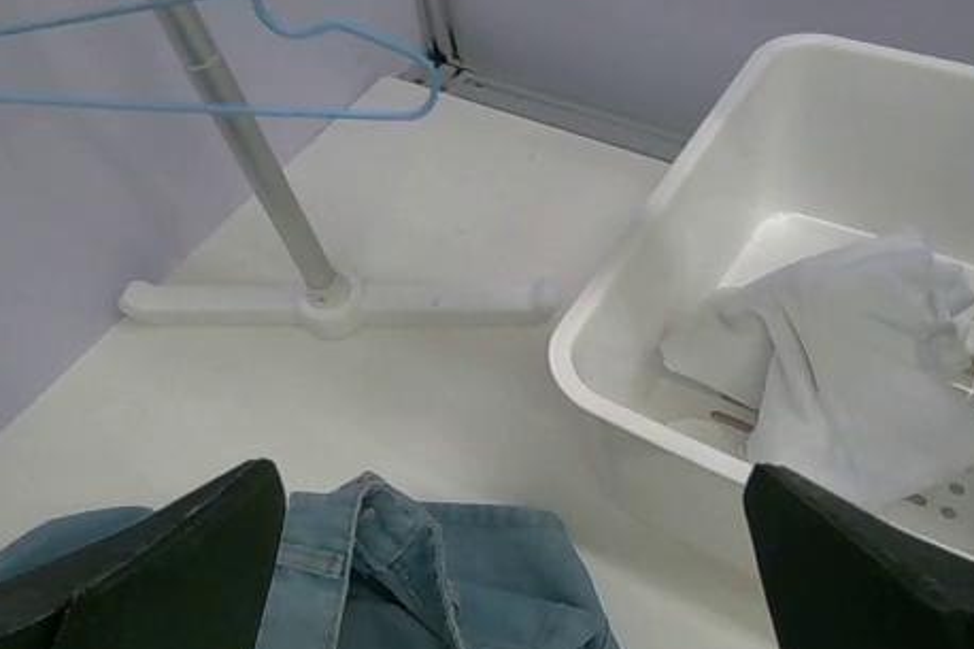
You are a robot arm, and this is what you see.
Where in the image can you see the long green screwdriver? No long green screwdriver in this image
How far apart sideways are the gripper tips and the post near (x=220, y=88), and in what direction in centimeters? Left by 18.7 centimetres
